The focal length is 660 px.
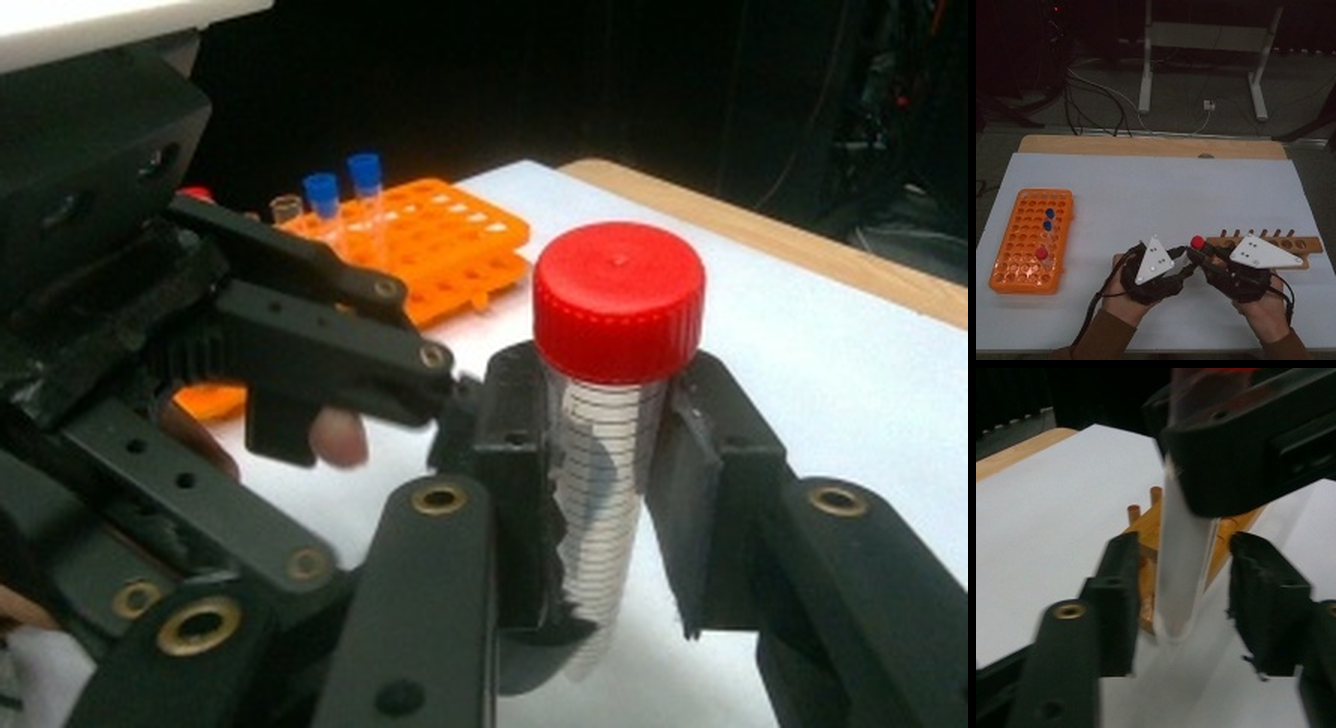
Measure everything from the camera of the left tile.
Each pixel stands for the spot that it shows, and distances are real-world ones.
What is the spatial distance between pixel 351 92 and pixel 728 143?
0.869 metres

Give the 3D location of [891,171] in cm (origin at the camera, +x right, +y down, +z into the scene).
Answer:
(118.3, -55.9, 181.3)

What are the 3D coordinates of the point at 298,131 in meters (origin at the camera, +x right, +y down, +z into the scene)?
(-0.306, -0.386, 1.118)

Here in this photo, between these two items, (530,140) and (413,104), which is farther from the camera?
(530,140)

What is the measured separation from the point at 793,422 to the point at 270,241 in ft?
0.953

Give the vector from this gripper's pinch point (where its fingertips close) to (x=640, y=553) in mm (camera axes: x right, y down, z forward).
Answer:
(51, 76, 171)

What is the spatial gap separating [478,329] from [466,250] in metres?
0.051

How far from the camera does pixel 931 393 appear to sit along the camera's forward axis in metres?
0.351

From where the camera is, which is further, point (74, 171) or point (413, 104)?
point (413, 104)

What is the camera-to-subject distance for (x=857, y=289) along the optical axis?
47.4 cm

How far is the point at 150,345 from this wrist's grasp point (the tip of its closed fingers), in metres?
0.088

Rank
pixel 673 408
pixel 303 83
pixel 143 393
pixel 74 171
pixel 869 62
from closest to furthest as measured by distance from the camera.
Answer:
1. pixel 673 408
2. pixel 74 171
3. pixel 143 393
4. pixel 303 83
5. pixel 869 62

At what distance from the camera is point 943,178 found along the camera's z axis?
5.565 ft

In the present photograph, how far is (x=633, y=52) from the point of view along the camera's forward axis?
1.518m

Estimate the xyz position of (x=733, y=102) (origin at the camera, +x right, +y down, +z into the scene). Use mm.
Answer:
(563, -589, 1434)

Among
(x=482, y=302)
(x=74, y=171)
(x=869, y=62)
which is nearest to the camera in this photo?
(x=74, y=171)

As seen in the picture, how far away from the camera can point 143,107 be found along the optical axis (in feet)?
0.409

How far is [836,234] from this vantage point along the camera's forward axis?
1.743 m

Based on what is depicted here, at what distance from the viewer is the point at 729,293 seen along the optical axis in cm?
44.7

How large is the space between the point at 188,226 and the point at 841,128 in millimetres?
1835

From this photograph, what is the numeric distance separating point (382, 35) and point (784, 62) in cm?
84.0

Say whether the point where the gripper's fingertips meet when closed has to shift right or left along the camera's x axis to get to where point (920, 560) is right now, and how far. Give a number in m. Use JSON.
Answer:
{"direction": "right", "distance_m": 0.021}

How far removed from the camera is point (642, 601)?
0.264 metres

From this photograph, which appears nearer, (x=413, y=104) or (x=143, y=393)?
(x=143, y=393)

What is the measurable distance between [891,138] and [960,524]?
6.162ft

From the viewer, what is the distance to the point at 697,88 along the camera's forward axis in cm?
147.6

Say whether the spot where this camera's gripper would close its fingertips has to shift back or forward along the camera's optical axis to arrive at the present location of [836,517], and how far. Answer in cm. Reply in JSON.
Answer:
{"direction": "back", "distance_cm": 5.0}
